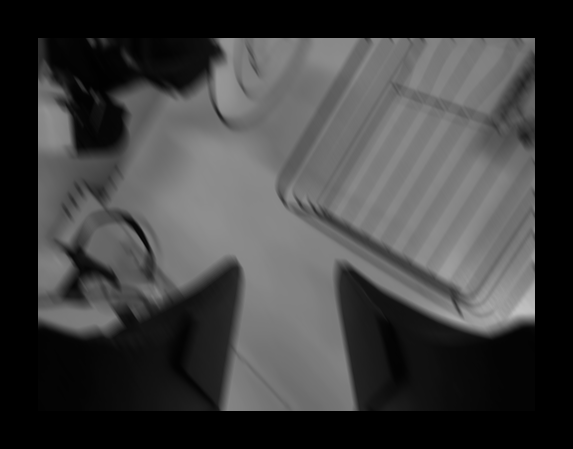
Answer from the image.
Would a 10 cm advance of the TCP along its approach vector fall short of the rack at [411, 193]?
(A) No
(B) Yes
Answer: B
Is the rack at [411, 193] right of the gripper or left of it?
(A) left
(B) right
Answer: B
